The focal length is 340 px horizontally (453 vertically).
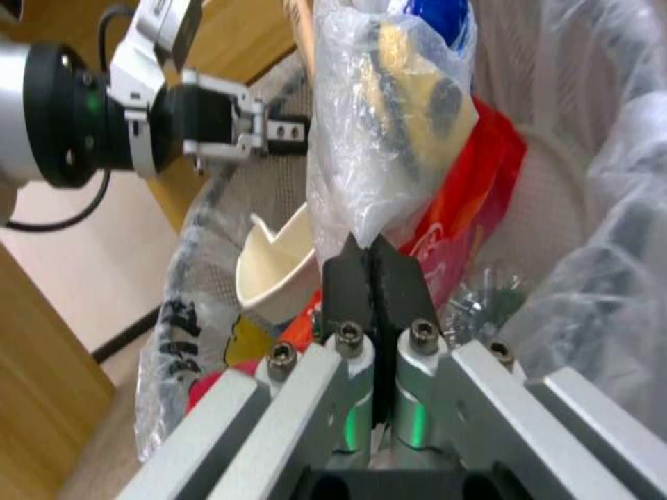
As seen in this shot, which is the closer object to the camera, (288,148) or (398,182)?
(398,182)

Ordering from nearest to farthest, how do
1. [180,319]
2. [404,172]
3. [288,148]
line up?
[404,172] < [180,319] < [288,148]

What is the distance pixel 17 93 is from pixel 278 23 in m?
0.344

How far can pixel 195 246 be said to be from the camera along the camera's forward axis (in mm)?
202

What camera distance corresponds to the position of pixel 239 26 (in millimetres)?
459

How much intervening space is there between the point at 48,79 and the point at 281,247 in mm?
141

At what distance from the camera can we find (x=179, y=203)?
0.550 metres

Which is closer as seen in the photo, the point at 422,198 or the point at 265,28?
the point at 422,198

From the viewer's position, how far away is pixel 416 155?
135mm

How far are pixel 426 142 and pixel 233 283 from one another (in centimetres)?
13.5

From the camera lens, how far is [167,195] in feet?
1.739

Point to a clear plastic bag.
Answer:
(389, 125)

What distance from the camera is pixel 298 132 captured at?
0.765ft

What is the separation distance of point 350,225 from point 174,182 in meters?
0.490

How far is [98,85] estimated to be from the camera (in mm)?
194

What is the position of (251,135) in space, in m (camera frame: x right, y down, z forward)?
(-0.053, -0.054, 0.216)

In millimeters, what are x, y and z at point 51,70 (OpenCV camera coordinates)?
(-154, -72, 183)

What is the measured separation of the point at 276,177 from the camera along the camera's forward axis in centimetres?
24.4
